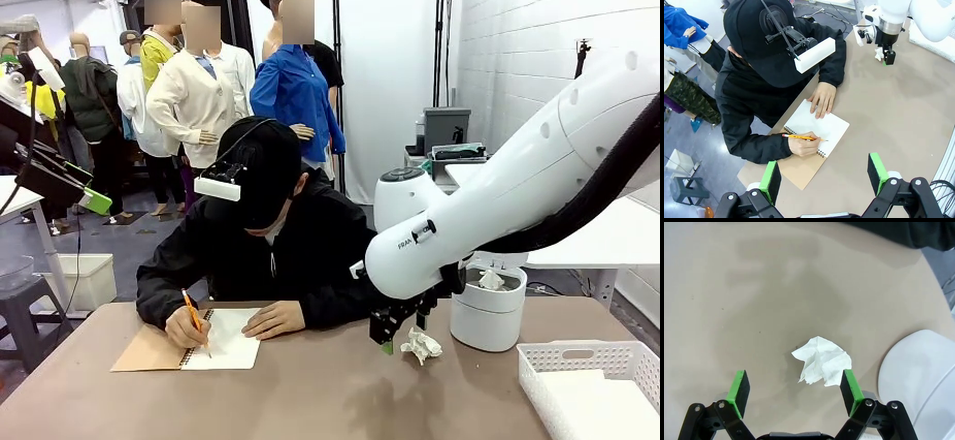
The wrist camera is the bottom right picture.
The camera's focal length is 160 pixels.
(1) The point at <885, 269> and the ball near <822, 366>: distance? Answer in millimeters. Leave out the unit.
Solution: 132
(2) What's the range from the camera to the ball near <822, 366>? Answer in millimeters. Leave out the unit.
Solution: 174
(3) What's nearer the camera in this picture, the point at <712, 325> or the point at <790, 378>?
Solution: point at <712, 325>
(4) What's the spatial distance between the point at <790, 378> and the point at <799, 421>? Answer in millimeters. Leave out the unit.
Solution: 84
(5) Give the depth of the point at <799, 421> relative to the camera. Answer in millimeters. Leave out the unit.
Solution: 222
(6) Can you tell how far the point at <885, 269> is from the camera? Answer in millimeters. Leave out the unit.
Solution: 167
